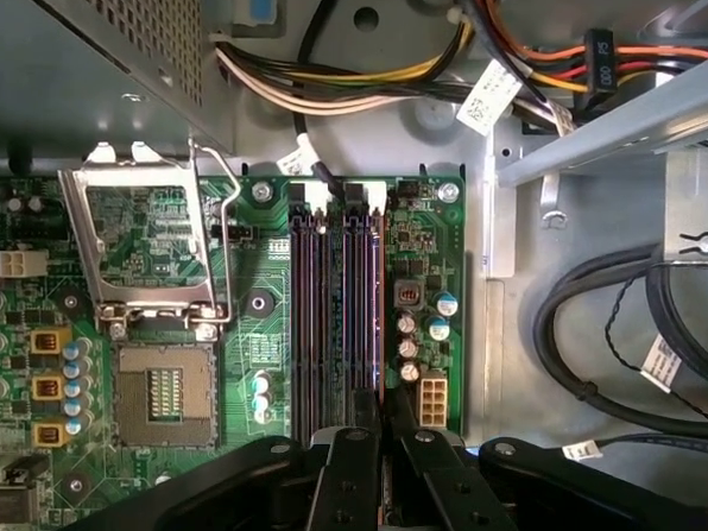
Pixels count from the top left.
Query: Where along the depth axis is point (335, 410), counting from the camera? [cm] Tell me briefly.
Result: It's 17.8 centimetres away.
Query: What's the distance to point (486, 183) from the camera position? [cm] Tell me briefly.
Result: Roughly 19.2 centimetres from the viewpoint.
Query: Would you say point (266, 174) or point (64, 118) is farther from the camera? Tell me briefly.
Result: I'd go with point (266, 174).
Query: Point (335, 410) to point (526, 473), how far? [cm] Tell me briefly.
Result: ~9.1 centimetres
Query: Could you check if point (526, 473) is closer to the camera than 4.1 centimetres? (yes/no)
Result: no
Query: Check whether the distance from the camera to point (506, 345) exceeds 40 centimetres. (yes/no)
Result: no
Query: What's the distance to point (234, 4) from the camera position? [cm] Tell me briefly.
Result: 18.9 centimetres.
